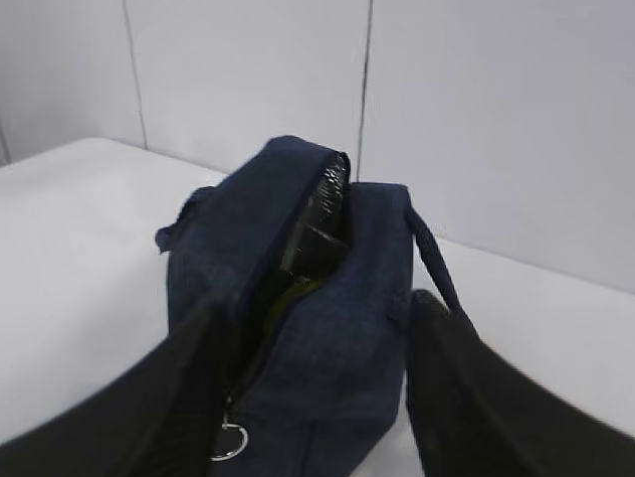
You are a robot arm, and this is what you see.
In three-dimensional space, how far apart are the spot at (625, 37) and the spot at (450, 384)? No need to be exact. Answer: 49 cm
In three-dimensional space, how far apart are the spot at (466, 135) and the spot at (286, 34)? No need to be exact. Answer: 26 cm
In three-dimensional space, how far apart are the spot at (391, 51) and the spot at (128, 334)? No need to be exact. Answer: 42 cm
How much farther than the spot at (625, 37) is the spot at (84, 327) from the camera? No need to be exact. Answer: 8 cm
